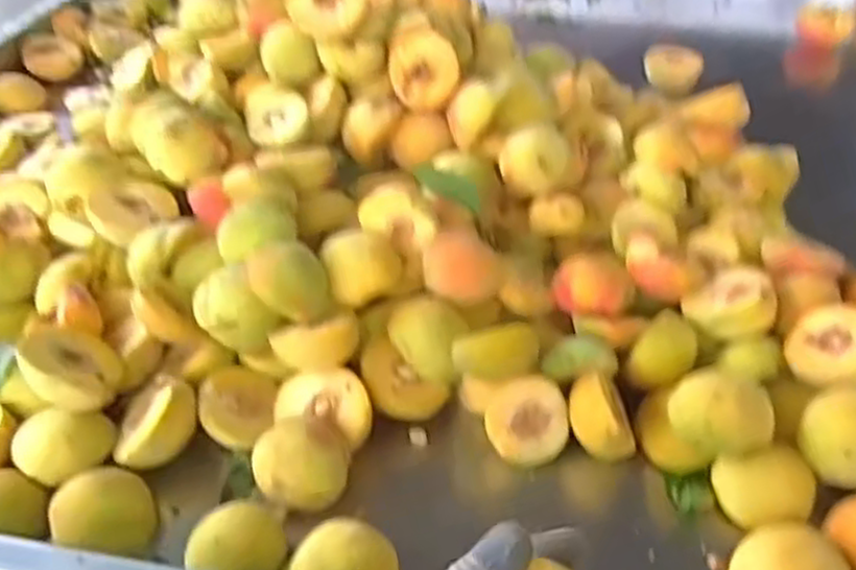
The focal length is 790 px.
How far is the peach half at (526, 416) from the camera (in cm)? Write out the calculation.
Endpoints: (527, 376), (527, 467)
Actual span ≈ 6.2 cm
Span in pixels = 467 - 376 = 91 px
Distance from the camera = focal length * actual span / span in pixels = 790 * 6.2 / 91 = 53.8 cm
